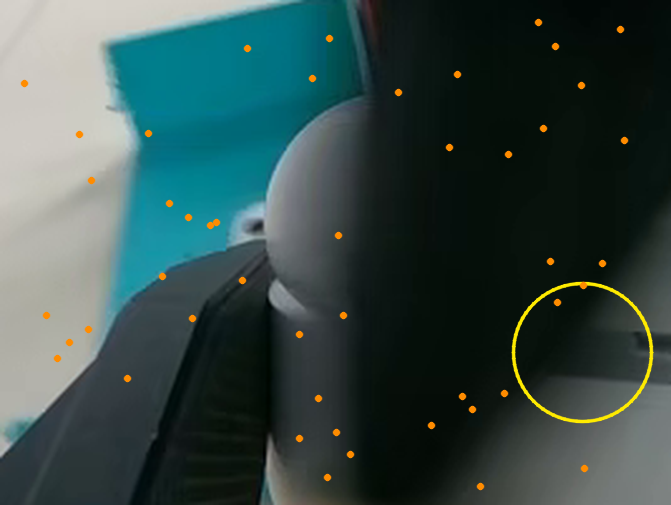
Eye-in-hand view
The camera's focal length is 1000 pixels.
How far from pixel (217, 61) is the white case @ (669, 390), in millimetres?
254mm

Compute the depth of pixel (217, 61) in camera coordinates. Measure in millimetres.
314mm

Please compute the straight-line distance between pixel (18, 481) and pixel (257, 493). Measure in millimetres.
26mm

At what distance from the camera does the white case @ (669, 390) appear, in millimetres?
79mm

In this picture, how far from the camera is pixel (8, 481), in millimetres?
67mm

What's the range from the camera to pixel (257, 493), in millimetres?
88mm

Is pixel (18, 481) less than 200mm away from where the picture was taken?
Yep

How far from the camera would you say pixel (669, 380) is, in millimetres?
78mm

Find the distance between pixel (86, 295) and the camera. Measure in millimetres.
295mm

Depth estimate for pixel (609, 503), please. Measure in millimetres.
82mm

